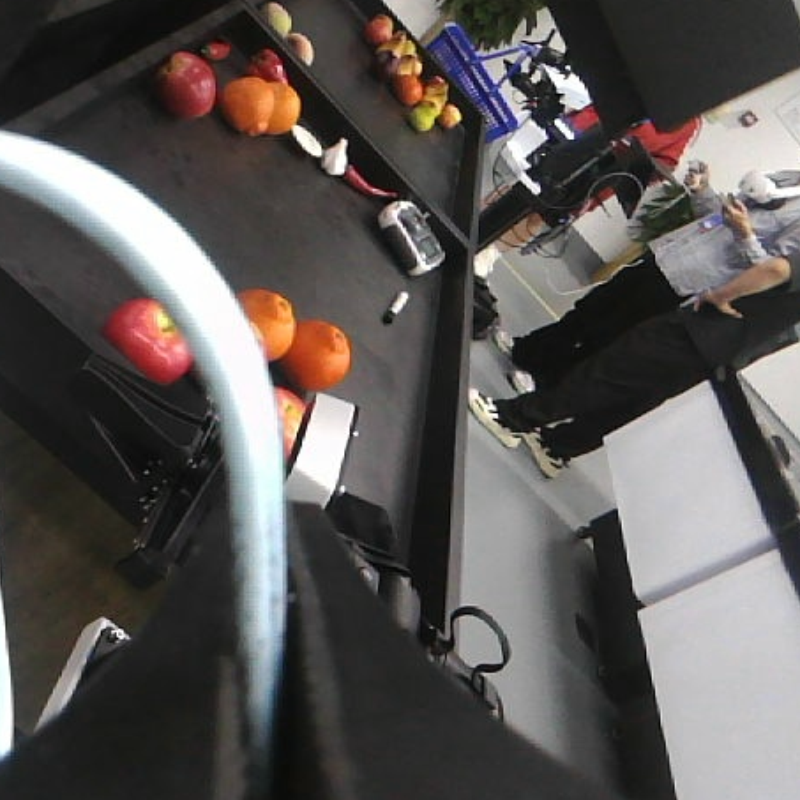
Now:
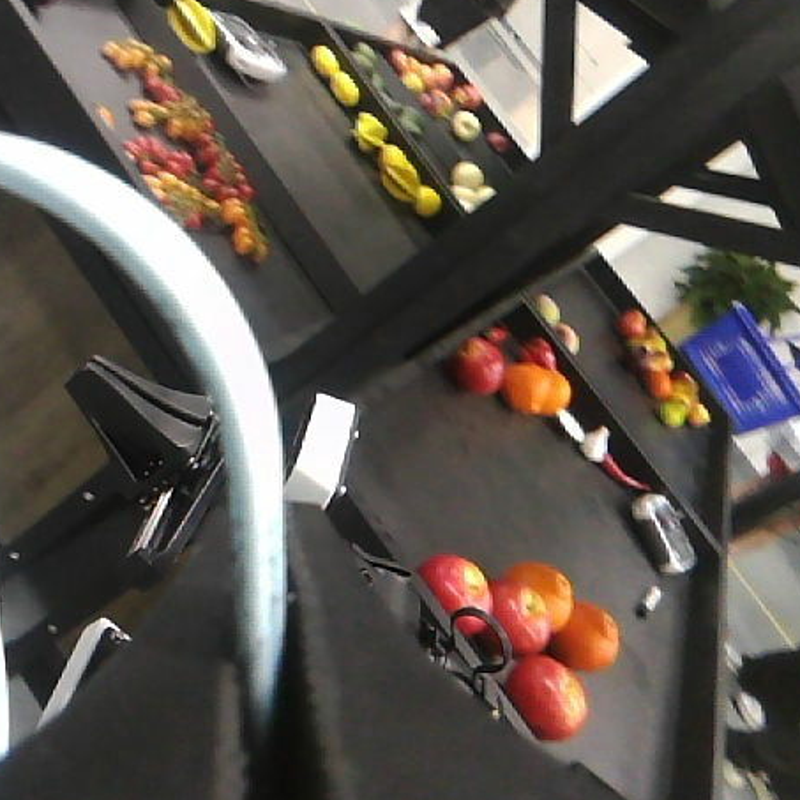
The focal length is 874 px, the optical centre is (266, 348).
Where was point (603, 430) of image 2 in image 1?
[342, 142]
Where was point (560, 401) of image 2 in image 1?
[289, 116]
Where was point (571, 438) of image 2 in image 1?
[308, 155]
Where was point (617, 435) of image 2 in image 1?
[359, 145]
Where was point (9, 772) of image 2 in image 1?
on the gripper
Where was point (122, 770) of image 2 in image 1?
on the gripper
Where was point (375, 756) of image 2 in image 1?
on the gripper
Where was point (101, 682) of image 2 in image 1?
on the gripper
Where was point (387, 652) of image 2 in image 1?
on the gripper
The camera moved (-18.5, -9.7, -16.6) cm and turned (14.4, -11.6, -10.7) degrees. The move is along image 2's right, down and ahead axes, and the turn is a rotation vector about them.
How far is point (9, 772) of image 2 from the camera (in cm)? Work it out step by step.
Same point in image 1: it moves with the camera, so can't triangulate
Estimated depth ≈ 6.3 cm
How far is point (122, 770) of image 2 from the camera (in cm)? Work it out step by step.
Same point in image 1: it moves with the camera, so can't triangulate
Estimated depth ≈ 6.2 cm
